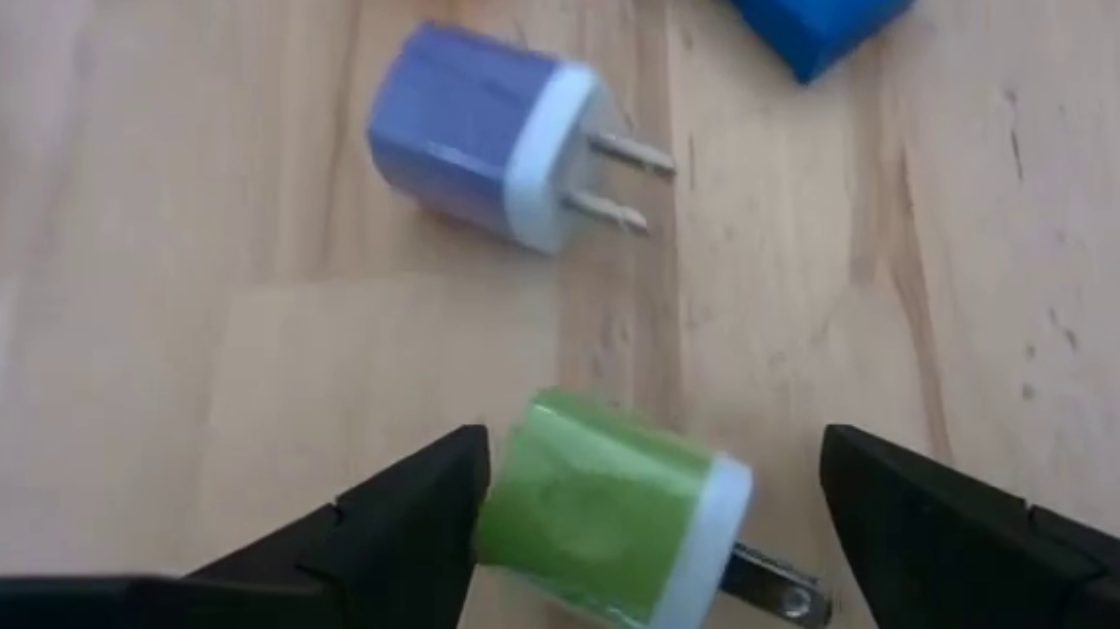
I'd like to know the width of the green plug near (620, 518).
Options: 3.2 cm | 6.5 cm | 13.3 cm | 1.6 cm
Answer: 3.2 cm
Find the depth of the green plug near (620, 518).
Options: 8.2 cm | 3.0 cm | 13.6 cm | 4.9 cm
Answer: 8.2 cm
